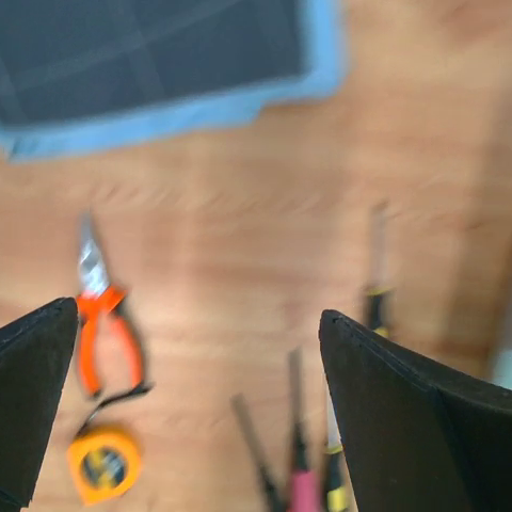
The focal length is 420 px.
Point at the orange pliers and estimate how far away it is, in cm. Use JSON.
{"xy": [100, 298], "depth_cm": 35.1}
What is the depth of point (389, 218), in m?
0.360
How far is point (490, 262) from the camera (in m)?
0.366
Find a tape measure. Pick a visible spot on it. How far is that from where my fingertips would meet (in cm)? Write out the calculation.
Where the fingertips would meet: pixel (196, 311), depth ≈ 14.9 cm
Tape measure: pixel (105, 459), depth ≈ 36.2 cm
Forward = object depth − fingertip depth = 36.2 − 14.9 = 21.3 cm
Right of the fingertips ≈ -8.1 cm
Down from the fingertips ≈ 15.6 cm
Straight-line distance = √(forward² + right² + down²) = √(21.3² + (-8.1)² + 15.6²) = 27.6 cm
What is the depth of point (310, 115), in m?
0.349
